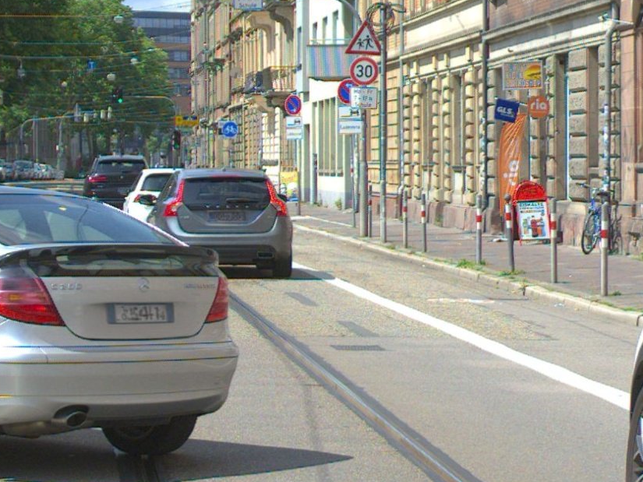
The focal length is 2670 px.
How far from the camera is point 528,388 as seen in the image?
1806cm

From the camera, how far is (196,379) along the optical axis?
12695mm

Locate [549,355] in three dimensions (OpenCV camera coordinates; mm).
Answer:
(1802, 899, 21030)

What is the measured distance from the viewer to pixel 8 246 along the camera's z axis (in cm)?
1245

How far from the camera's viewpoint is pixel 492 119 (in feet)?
185

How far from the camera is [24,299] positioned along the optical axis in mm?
12413

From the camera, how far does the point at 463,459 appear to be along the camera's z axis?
1381 cm

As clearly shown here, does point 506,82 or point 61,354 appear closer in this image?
point 61,354

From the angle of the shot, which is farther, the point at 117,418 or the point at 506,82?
the point at 506,82

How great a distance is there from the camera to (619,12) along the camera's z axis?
43117mm

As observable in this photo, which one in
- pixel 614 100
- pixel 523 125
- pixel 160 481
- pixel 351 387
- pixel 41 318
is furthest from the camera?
pixel 523 125

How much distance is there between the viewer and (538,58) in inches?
1994

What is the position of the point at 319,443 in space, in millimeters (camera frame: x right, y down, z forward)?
(-14, 1086, 14431)

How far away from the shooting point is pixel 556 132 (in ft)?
160

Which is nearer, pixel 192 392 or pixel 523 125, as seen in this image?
pixel 192 392

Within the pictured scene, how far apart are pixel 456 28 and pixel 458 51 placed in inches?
54.3

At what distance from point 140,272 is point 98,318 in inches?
19.6

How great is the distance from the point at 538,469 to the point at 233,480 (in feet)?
5.08

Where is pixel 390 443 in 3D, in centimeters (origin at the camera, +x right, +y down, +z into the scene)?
(37, 109, 1444)

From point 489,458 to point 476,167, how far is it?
45.9 metres

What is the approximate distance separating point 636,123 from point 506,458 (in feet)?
92.3

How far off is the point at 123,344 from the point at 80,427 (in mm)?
431

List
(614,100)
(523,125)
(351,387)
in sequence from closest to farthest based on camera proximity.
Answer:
(351,387) < (614,100) < (523,125)
